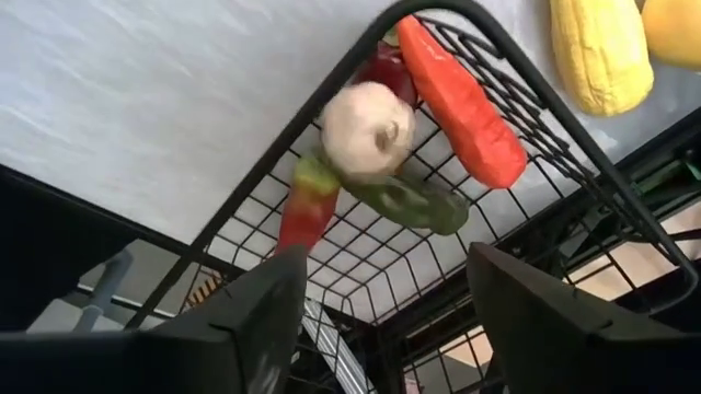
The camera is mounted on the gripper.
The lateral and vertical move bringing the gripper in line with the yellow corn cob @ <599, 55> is 13 centimeters right and 6 centimeters up.
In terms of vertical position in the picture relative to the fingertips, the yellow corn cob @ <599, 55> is further up.
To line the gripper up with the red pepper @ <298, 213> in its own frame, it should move 5 centimeters left and 5 centimeters down.
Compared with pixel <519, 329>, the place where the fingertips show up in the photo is higher.
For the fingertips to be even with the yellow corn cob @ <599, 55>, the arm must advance 12 centimeters.
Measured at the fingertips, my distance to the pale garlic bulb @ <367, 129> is 10 centimeters.
